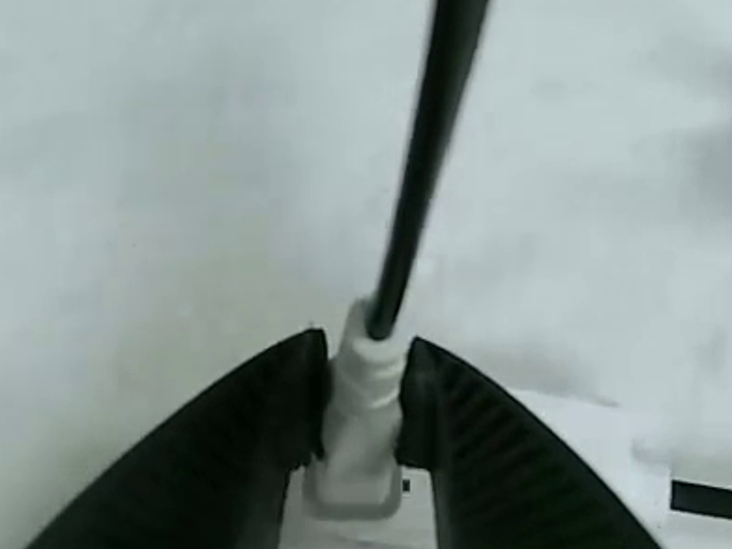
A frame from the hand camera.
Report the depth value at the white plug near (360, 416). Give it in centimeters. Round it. 13
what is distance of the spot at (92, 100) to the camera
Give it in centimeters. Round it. 22
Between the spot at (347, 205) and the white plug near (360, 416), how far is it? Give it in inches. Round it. 3
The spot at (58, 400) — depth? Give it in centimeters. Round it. 18
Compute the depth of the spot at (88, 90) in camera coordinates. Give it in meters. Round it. 0.22
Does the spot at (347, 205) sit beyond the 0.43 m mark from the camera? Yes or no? No
